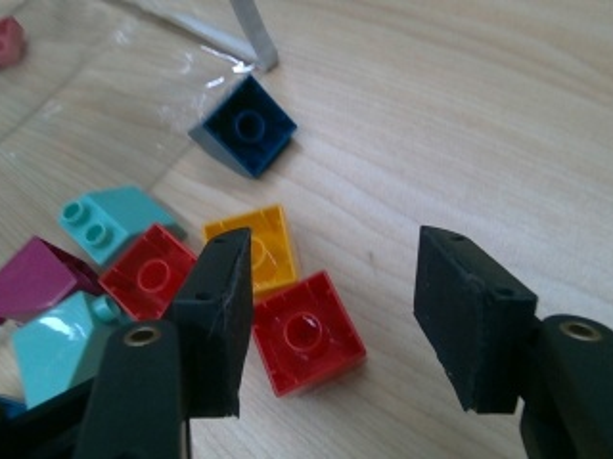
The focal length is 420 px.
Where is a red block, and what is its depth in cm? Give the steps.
Location: (307, 339)
Opposite edges: (263, 355), (345, 314)
Apparent span = √((345 - 263)² + (355 - 314)²) = 92 px
Actual span ≈ 3.0 cm
Distance from the camera = focal length × actual span / apparent span = 420 × 3.0 / 92 = 13.7 cm
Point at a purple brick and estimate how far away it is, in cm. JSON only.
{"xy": [43, 274], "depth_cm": 15.4}
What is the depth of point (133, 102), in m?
0.226
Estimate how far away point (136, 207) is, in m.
0.174
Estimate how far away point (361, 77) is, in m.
0.204
